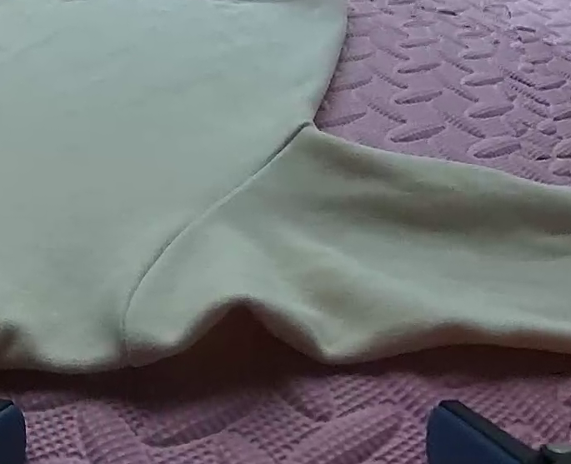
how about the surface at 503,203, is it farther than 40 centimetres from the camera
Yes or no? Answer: no
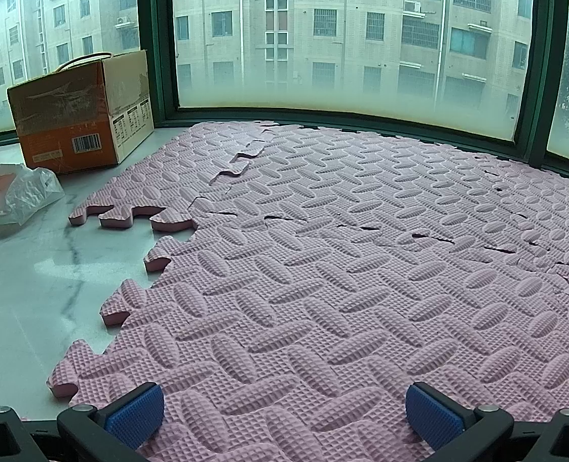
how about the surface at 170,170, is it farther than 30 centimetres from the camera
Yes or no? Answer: yes
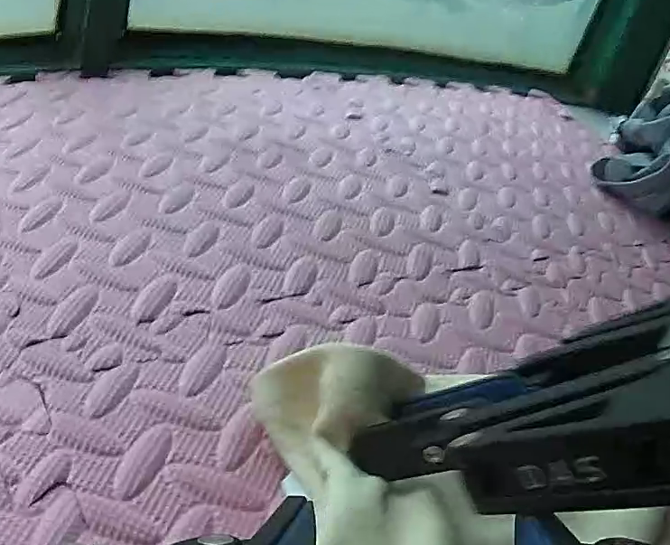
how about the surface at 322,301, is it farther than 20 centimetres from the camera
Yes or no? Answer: yes
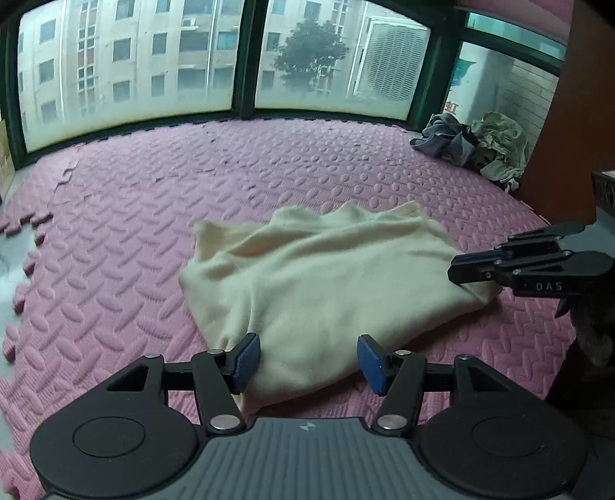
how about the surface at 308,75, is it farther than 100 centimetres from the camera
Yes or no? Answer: no
